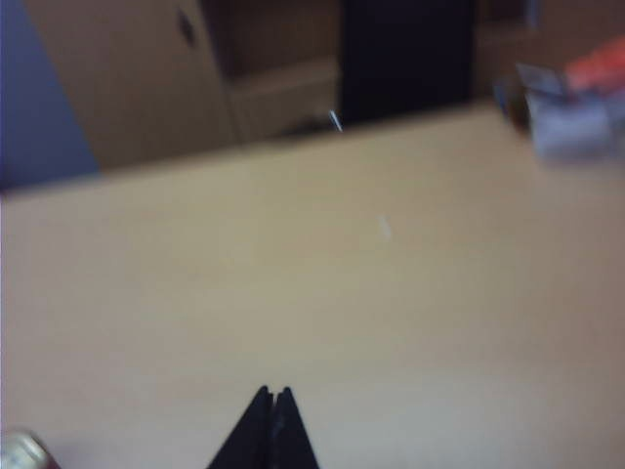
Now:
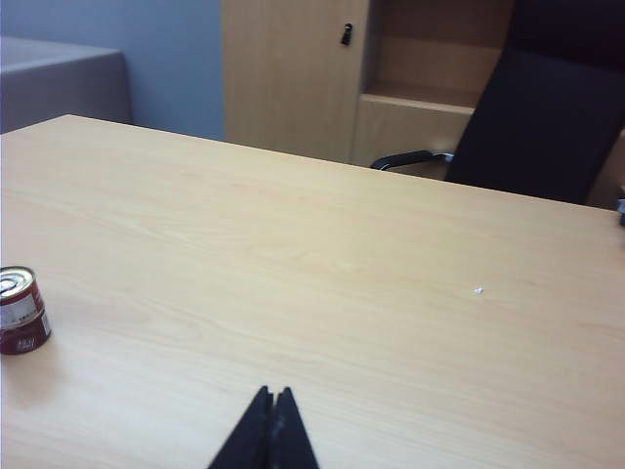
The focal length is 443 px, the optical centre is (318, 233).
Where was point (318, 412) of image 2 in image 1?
hidden
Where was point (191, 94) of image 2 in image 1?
[57, 151]
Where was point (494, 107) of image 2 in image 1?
[357, 56]
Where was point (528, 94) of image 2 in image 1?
[382, 31]
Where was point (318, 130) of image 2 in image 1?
[200, 139]
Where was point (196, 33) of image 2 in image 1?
[37, 87]
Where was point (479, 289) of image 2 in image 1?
[391, 225]
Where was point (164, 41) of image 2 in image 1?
[6, 107]
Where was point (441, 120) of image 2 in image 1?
[315, 87]
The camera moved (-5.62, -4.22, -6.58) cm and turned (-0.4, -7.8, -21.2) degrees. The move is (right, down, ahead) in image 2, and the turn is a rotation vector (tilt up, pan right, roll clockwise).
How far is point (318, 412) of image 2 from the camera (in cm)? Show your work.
Match in image 1: hidden, so can't triangulate
Depth ~ 41.4 cm
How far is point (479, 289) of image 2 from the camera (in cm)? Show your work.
Match in image 1: (391, 225)
Lens distortion: small
With the camera's turn undone = (391, 225) rotated by (0.4, 7.8, 21.2) degrees = (452, 261)
Shift in y = 261 - 289 = -28 px
Pixels from centre = 261 - 233 = 28 px
Depth = (focal length * move down - pixels from centre * move ahead) / shift = (443 * (-4.22) - 28 * (-6.58)) / (-28) = (-1869.46 - (-184.24)) / (-28) = -1685.22 / (-28) = 60.2 cm
